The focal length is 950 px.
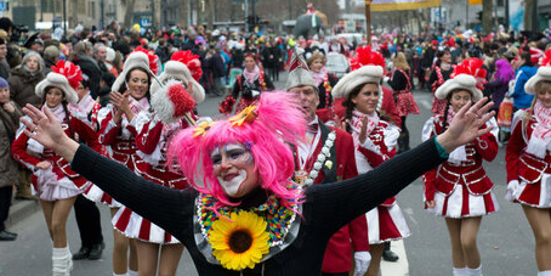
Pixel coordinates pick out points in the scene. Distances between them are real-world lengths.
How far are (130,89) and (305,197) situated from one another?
340 centimetres

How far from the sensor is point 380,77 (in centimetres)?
623

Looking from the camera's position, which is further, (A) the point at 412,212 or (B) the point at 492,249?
(A) the point at 412,212

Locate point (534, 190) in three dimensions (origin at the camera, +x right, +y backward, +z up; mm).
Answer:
(1841, -6695, -371)

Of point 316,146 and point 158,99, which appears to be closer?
point 316,146

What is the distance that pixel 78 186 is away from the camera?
7298 millimetres

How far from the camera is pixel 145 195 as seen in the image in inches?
134

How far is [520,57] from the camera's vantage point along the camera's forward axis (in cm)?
1525

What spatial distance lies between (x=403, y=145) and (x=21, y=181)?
5624 millimetres

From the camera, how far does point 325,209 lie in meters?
3.35

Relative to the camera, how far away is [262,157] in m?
3.20

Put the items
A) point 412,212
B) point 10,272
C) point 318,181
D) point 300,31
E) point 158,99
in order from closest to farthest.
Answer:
point 318,181, point 158,99, point 10,272, point 412,212, point 300,31

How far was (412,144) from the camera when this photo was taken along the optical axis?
16.8m

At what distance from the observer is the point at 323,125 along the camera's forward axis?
4986 millimetres

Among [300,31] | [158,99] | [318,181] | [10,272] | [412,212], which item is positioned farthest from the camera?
[300,31]

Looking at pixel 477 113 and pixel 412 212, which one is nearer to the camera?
pixel 477 113

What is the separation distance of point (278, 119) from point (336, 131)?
179cm

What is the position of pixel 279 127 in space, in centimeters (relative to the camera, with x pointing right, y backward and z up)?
(1, -330, 4)

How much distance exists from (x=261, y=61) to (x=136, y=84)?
34731mm

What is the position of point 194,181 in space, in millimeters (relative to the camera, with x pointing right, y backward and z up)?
(-281, -3324, -152)

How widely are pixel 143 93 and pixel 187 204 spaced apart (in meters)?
3.27

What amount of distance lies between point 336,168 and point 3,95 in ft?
17.5

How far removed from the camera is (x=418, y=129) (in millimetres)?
19095
